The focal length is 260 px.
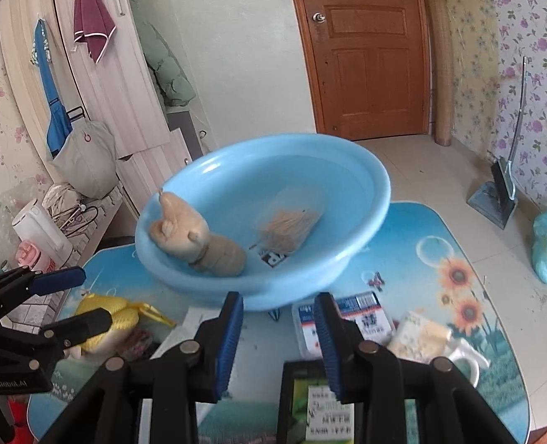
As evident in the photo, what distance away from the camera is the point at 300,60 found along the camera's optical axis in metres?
1.31

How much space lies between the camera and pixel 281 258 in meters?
0.28

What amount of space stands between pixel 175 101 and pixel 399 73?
139.5 cm

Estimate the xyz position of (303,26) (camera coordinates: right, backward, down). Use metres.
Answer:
(0.165, -1.165, -1.149)

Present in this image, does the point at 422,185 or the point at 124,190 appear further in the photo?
the point at 422,185

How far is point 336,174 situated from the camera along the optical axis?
0.950 ft

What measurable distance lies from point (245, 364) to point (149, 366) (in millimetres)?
153

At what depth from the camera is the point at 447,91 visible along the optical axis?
1223mm

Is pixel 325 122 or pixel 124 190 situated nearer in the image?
pixel 124 190

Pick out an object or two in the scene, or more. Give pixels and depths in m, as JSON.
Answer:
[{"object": "dark green bottle", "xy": [319, 413], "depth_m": 0.137}, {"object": "blue-and-white card pack", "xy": [377, 319], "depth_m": 0.182}, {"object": "light blue basin", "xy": [369, 218], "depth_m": 0.173}, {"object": "tan plush toy", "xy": [194, 238], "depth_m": 0.219}]

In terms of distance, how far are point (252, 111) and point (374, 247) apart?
146.6cm

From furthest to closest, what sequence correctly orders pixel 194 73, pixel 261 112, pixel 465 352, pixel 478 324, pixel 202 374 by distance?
pixel 261 112, pixel 194 73, pixel 478 324, pixel 465 352, pixel 202 374

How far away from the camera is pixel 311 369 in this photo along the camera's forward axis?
0.534ft

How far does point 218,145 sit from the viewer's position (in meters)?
1.65

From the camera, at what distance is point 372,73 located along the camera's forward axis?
4.450 ft

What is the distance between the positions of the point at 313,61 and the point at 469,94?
39.64 inches

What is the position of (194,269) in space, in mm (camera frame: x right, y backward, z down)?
(-75, -233, 45)

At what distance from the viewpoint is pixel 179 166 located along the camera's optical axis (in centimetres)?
108.3
